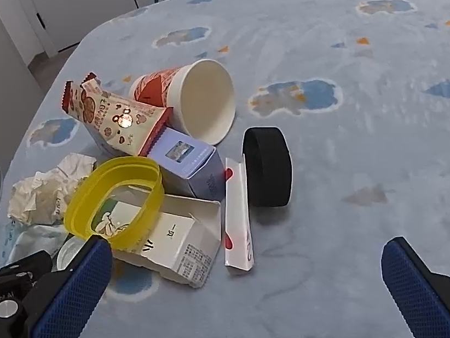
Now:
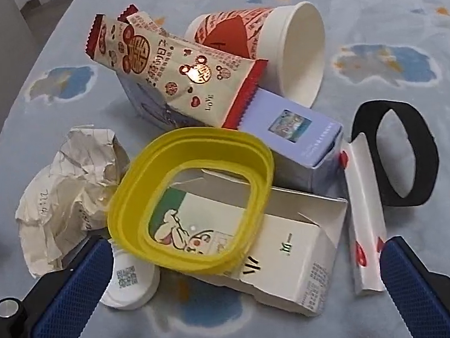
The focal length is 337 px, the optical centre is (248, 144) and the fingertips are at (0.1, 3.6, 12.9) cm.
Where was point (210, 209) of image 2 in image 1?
[129, 210]
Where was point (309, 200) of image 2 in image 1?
[193, 202]
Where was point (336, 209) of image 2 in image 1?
[214, 209]
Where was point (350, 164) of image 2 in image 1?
[234, 177]
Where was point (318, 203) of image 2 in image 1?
[201, 205]
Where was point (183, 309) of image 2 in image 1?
[115, 282]
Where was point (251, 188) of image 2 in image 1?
[150, 195]
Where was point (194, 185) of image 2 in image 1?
[123, 196]
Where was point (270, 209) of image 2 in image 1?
[165, 209]
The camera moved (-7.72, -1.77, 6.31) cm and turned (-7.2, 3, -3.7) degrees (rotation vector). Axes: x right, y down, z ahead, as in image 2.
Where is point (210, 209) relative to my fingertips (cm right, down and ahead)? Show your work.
Match in image 1: (129, 210)
Lens distortion: too large to triangulate
Depth by eye ≈ 15.7 cm
Right of the camera = (x − centre x) × depth / focal length = (210 − 248) × 15.7 / 337 = -1.8 cm
Down from the camera = (y − centre y) × depth / focal length = (209 − 144) × 15.7 / 337 = 3.0 cm
From the fingertips = (right, down, depth) − fingertips = (-1.8, 3.0, 15.7) − (0.1, 3.6, 12.9) = (-1.9, -0.6, 2.8) cm
Between the fingers? no
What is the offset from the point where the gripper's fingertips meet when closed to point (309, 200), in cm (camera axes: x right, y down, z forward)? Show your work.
Match in image 1: (193, 202)
Lens distortion: small
Corrected for the turn = (193, 202) rotated by (7.2, -3, 3.7) degrees = (173, 155)
Parallax in x = 173 − 309 = -136 px
Pixels from centre = 173 − 248 = -75 px
Depth = (focal length × move right − pixels from centre × move ahead) / parallax = (337 × (-7.72) − (-75) × 6.31) / (-136) = (-2601.64 − (-473.25)) / (-136) = -2128.39 / (-136) = 15.6 cm
Right of the camera = (x − centre x) × depth / focal length = (309 − 248) × 15.6 / 337 = 2.8 cm
Down from the camera = (y − centre y) × depth / focal length = (200 − 144) × 15.6 / 337 = 2.6 cm
From the fingertips = (right, down, depth) − fingertips = (2.8, 2.6, 15.6) − (0.1, 3.6, 12.9) = (2.7, -1.0, 2.7) cm
Between the fingers? no
